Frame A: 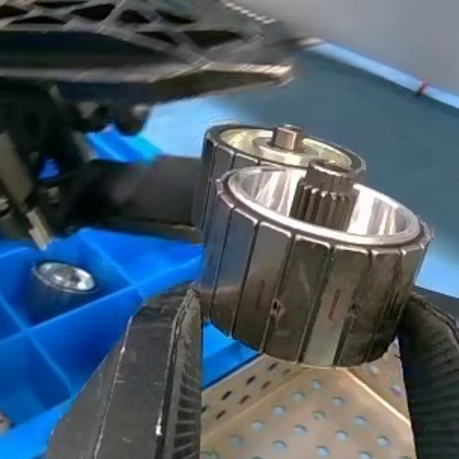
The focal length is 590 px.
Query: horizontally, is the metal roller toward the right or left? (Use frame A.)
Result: right
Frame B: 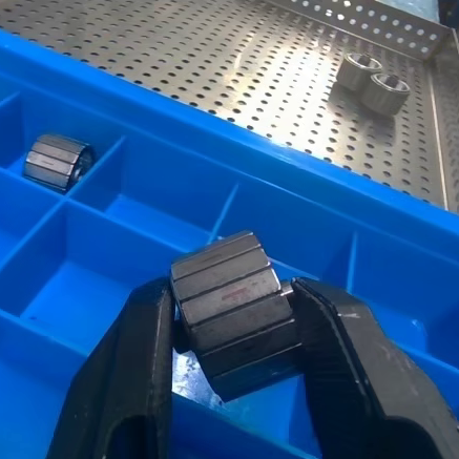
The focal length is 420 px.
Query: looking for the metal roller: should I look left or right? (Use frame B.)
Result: right
